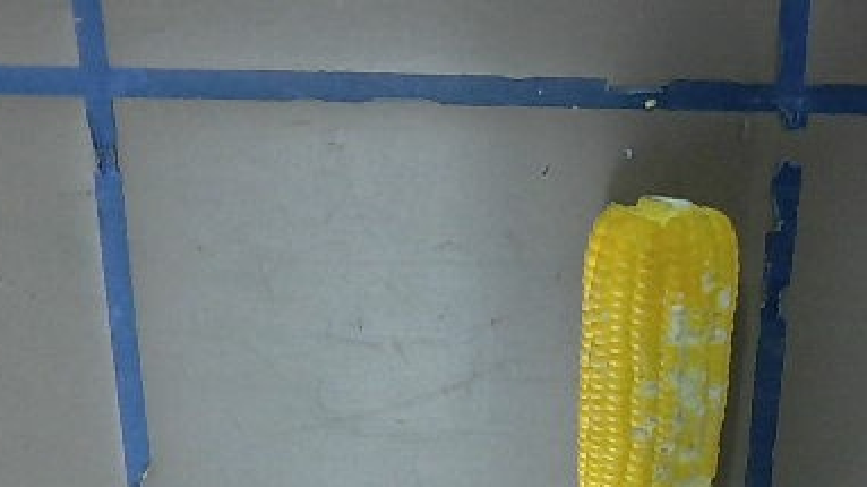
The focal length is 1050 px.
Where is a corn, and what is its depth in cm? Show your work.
Pixel: (659, 300)
Edge pixels: (580, 436), (718, 443)
Size in pixels = √((718 - 580)² + (443 - 436)²) = 138 px
True size ≈ 4.7 cm
Distance = focal length × true size / size in pixels = 1050 × 4.7 / 138 = 35.8 cm
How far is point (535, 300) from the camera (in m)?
0.387
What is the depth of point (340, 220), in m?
0.379
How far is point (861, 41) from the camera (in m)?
0.354
